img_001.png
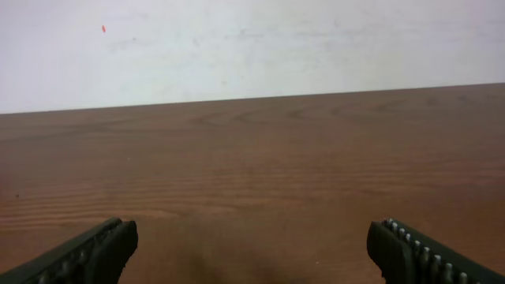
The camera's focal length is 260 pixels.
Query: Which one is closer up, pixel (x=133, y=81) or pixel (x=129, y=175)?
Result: pixel (x=129, y=175)
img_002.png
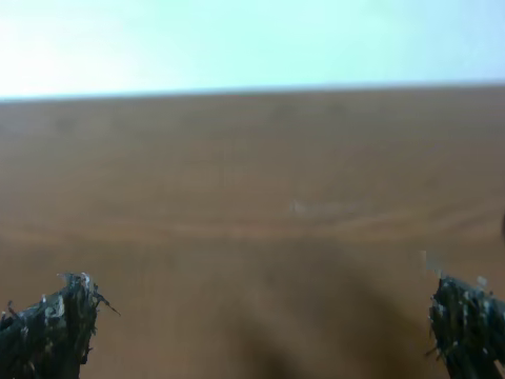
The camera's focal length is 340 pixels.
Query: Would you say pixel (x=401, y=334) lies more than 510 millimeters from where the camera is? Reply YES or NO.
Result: NO
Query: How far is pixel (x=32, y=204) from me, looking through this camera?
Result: about 366 millimeters
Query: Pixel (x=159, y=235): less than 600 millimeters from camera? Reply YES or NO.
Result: YES
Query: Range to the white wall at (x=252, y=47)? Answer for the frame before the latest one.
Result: about 560 millimeters
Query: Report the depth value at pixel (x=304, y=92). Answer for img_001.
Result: about 628 millimeters
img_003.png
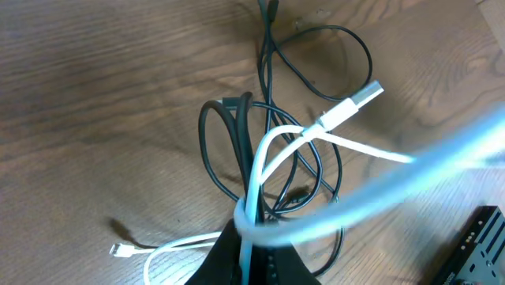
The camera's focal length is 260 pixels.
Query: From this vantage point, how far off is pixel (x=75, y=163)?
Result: about 238 millimeters
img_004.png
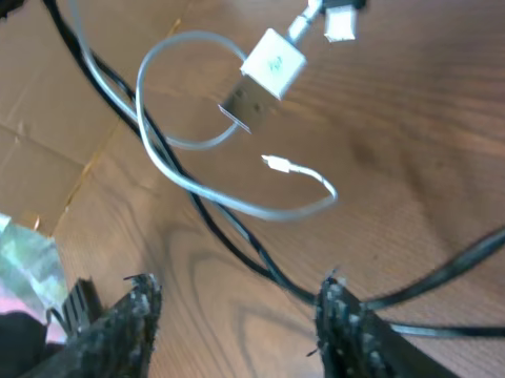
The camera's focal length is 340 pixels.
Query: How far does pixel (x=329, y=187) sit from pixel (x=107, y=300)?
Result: about 399 millimeters
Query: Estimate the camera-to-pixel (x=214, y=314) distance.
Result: about 363 millimeters
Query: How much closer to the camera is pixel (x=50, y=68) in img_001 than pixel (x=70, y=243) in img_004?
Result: 214 millimeters
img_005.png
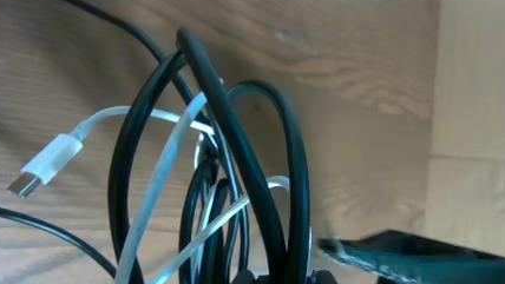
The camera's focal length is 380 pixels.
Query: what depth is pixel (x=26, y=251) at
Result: about 271 millimeters
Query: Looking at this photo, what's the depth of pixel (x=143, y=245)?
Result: about 334 millimeters
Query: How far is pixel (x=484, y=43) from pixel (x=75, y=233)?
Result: about 834 millimeters
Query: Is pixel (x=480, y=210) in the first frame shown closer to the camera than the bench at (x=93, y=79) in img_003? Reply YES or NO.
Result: NO
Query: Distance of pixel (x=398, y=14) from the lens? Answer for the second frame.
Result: about 506 millimeters
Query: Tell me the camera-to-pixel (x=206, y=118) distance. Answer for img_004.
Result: about 559 millimeters
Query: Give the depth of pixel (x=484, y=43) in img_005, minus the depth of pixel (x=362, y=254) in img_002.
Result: 485 millimeters
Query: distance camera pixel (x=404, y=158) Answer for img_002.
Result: about 401 millimeters
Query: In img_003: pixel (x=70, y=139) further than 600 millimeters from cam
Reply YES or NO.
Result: NO
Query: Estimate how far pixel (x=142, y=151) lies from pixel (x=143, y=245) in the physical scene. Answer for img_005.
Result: about 81 millimeters
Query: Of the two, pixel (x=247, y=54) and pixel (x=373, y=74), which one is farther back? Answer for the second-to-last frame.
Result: pixel (x=247, y=54)
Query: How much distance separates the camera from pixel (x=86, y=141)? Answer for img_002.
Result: about 471 millimeters
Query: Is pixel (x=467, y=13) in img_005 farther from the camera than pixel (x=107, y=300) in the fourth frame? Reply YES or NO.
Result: YES
